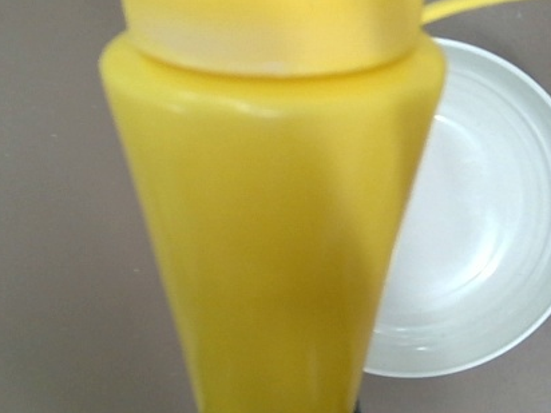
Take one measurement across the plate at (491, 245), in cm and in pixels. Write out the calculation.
Physical size ≈ 17.3 cm
Edges: (461, 369), (527, 75)
Apparent size = sqrt((527 - 461)^2 + (369 - 75)^2) = 301 px
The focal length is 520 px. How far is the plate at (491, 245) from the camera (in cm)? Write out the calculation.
Depth = focal length * physical size / apparent size = 520 * 17.3 / 301 = 29.9 cm
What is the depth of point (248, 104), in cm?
8.8
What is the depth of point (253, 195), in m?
0.094
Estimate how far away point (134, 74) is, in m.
0.089
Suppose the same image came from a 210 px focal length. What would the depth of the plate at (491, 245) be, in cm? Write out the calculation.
Depth = focal length * physical size / apparent size = 210 * 17.3 / 301 = 12.1 cm
